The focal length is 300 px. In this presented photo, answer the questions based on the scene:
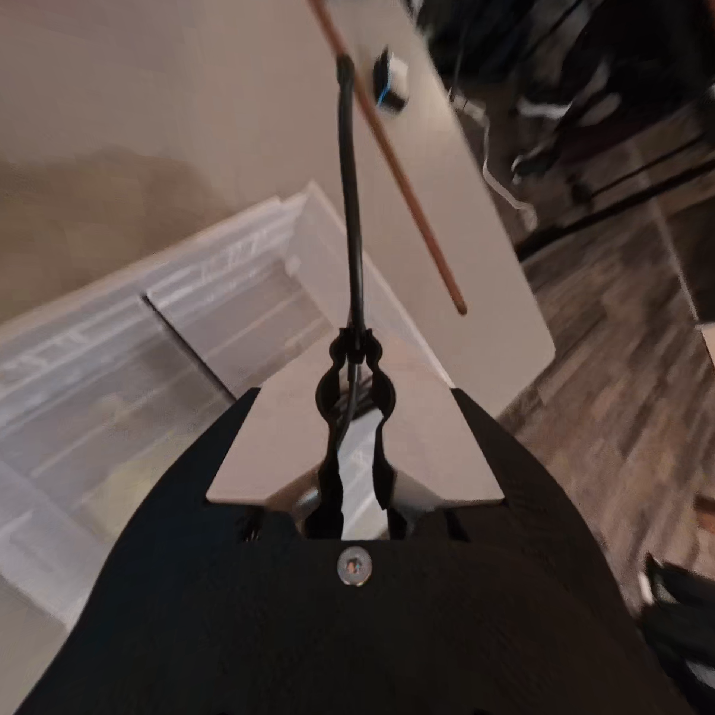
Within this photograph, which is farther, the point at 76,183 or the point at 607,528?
the point at 607,528

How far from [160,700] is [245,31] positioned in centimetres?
50.4

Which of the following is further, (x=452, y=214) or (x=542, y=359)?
(x=542, y=359)

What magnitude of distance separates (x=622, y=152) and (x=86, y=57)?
3.605m

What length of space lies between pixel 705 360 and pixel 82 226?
4.345 meters

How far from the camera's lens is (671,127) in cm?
250.4

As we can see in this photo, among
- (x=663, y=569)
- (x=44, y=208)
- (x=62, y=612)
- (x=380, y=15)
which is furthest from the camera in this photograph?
(x=663, y=569)

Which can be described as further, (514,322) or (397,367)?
(514,322)

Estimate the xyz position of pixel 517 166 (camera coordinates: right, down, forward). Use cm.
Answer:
(94.0, -112.2, 176.4)

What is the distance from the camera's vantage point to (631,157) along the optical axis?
2.566 metres

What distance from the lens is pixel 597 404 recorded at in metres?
1.883

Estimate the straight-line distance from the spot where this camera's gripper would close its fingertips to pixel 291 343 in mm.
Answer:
170

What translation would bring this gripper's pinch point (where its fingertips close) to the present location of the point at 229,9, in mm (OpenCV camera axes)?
(-137, -361, 170)

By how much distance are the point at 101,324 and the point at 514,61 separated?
248.7cm

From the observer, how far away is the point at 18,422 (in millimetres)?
212

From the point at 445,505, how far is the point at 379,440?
22 mm

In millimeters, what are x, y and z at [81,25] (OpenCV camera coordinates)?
(-238, -286, 258)

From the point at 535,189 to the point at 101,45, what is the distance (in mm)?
2215

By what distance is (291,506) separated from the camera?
2.63 inches

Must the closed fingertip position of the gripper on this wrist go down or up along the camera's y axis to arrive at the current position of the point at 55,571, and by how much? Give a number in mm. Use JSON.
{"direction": "down", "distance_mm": 146}

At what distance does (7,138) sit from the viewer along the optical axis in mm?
227

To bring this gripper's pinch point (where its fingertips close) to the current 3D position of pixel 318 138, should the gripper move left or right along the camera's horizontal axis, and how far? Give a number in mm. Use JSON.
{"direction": "left", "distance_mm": 46}

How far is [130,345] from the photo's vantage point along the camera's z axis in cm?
24.1

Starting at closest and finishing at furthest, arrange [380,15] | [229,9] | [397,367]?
1. [397,367]
2. [229,9]
3. [380,15]

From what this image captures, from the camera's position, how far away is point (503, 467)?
0.232 ft

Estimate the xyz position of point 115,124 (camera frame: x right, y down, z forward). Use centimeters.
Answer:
(-21.1, -20.3, 26.1)

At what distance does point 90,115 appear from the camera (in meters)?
0.254
